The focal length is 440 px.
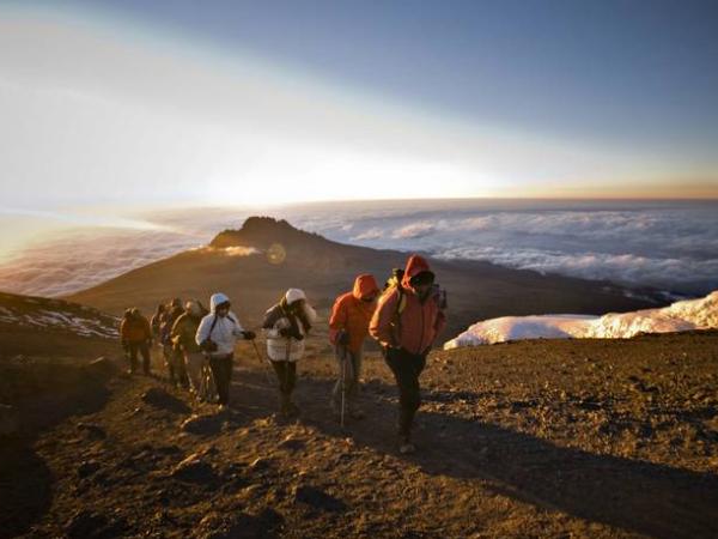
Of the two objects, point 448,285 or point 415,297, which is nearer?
point 415,297

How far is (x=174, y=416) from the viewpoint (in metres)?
7.33

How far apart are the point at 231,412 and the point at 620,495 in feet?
18.0

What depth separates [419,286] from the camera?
4755mm

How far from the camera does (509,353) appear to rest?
35.5ft

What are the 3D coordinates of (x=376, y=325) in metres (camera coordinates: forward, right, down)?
(4.88, 0.20, 0.63)

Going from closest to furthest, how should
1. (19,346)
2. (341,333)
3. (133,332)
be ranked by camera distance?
(341,333)
(133,332)
(19,346)

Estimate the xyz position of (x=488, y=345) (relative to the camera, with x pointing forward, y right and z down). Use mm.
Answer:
(12836, 3899, 2288)

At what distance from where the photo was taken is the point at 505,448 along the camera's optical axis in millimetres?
5120

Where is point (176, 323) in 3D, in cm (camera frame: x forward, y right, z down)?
(864, -354, 107)

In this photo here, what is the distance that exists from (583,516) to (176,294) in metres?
40.3

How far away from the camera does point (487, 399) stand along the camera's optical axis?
22.7 ft

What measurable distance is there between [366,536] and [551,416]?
3363mm

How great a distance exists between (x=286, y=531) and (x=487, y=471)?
2175mm

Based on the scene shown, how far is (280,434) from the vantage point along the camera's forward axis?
5.98m

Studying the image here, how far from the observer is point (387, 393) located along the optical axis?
781cm

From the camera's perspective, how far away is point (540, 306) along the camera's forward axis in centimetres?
4229

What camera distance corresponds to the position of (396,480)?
455 cm

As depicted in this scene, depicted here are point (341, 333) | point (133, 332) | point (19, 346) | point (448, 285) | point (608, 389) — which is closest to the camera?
point (341, 333)

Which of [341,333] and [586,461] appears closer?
[586,461]

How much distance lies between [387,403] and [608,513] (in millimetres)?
3819

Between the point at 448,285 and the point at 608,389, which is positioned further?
the point at 448,285

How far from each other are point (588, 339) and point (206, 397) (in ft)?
31.2
